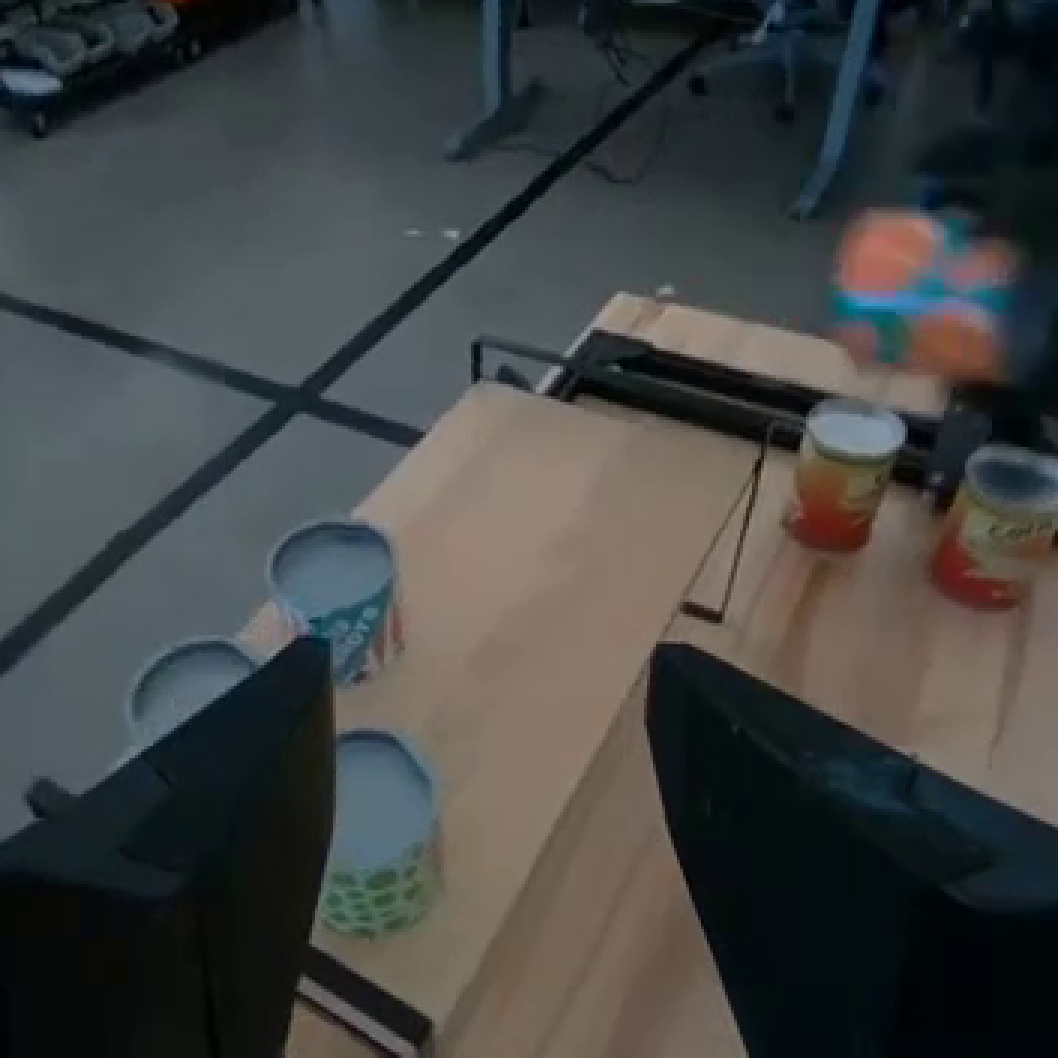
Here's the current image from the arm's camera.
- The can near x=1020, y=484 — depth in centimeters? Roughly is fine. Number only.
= 66
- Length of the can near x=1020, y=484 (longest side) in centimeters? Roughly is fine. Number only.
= 12
